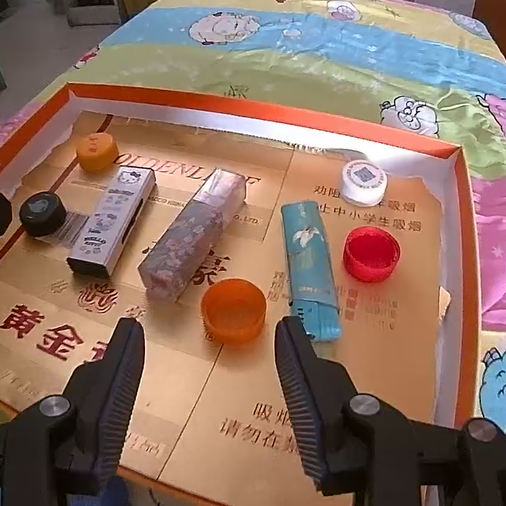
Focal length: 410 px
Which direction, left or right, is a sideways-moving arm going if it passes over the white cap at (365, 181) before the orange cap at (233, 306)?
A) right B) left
B
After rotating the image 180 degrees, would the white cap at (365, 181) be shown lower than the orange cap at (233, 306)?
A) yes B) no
A
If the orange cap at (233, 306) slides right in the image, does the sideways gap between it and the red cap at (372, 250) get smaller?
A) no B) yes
B
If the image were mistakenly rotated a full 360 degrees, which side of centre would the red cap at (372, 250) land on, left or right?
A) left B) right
B
